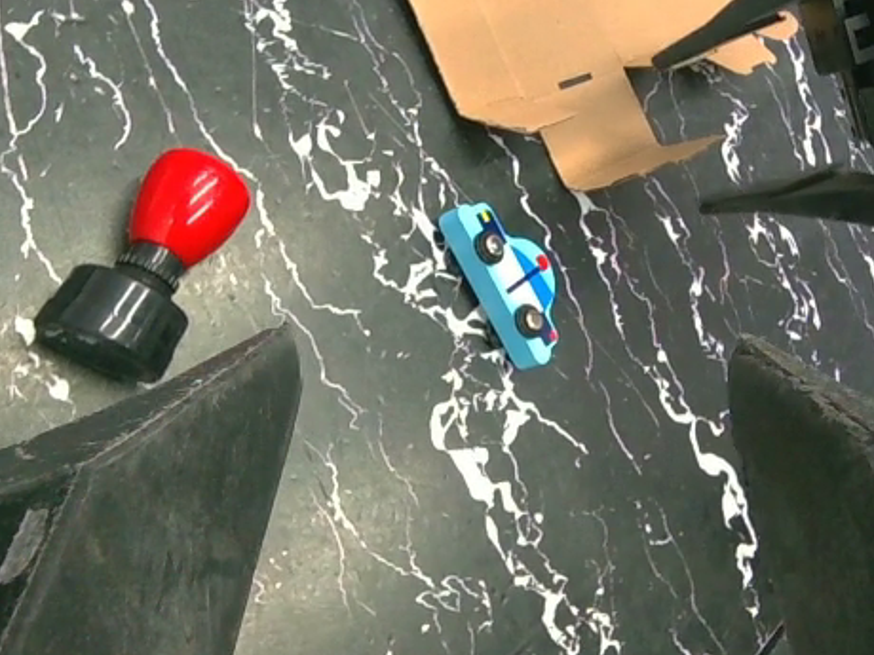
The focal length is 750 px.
> One person says the toy car is left of the red knob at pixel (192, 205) in the camera view; another says right. Which word did the mistaken person use: right or left?
left
> To slide the red knob to the horizontal centre of the photo, which way should it move, right or left?
right
